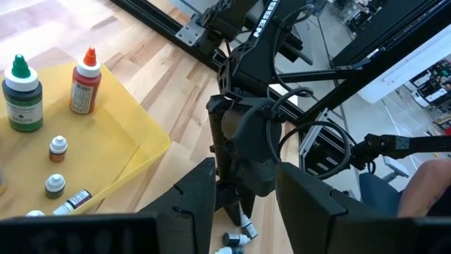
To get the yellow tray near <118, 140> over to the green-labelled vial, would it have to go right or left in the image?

left

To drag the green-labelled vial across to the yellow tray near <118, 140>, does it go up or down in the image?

down

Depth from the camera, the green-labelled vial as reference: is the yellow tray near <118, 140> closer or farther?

farther

